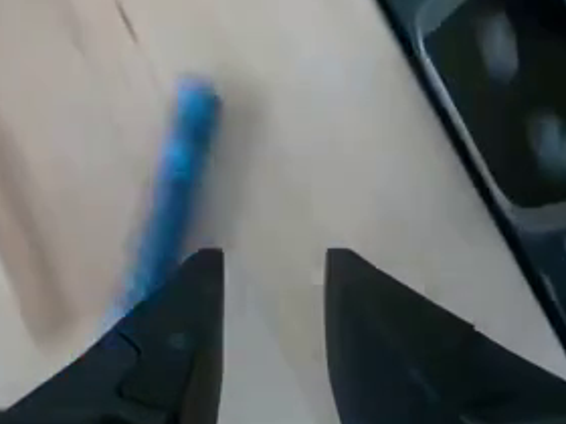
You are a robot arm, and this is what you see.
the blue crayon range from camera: 12.4 cm.
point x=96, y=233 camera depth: 12.7 cm.
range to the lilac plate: Can't see any lilac plate.
